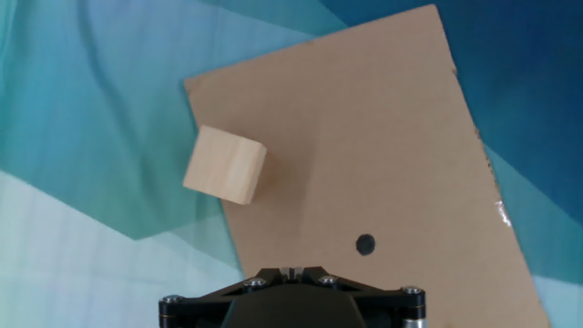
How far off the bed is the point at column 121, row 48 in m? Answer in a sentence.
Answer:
It's 0.000 m up.
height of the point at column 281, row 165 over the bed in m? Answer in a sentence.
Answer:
Its height is 0.017 m.
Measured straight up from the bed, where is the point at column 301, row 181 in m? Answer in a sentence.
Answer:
It's 0.019 m up.
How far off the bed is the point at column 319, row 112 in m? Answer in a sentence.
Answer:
It's 0.015 m up.
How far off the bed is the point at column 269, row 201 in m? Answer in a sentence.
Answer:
Its height is 0.017 m.
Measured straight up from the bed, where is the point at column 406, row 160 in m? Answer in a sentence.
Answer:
It's 0.023 m up.
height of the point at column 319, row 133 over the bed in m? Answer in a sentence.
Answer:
Its height is 0.017 m.
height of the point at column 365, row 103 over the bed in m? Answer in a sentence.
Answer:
It's 0.016 m up.
